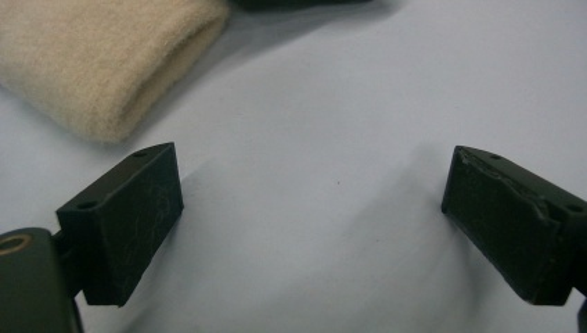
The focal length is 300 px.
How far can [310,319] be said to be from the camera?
87mm

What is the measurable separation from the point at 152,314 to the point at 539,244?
98 millimetres

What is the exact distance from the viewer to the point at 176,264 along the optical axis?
0.09 m

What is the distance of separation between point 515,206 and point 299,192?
2.36 inches

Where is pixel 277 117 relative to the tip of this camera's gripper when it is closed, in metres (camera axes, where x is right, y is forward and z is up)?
(-0.016, 0.004, 0.021)

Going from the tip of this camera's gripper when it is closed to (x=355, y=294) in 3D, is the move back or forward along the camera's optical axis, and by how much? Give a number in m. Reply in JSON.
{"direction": "back", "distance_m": 0.021}

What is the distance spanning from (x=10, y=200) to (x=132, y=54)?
63 millimetres

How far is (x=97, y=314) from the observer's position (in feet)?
0.28

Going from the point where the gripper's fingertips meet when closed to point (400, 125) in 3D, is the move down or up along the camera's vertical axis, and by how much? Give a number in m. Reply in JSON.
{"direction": "up", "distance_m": 0.018}

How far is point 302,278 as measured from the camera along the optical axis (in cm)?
9.2

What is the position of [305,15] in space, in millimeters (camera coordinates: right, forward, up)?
(5, 139, 70)

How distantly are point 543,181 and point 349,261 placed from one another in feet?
0.18

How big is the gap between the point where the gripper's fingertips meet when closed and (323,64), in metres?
0.05

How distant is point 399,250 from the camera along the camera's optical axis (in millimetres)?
96

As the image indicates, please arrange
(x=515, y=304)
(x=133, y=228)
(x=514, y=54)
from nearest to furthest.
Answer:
(x=133, y=228), (x=515, y=304), (x=514, y=54)

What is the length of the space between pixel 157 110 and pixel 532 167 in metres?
0.14

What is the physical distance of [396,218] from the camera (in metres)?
0.10

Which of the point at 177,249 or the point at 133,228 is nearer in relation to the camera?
the point at 133,228

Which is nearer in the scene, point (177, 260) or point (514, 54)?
point (177, 260)

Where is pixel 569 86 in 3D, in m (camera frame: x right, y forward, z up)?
(0.117, 0.126, 0.034)

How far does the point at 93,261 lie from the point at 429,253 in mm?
92

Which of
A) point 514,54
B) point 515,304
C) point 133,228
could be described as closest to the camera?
point 133,228

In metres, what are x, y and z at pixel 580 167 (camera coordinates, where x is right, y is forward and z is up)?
(0.107, 0.111, 0.000)

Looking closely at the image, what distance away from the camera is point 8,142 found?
0.11 metres

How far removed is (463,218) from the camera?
0.08m

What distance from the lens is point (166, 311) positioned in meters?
0.09
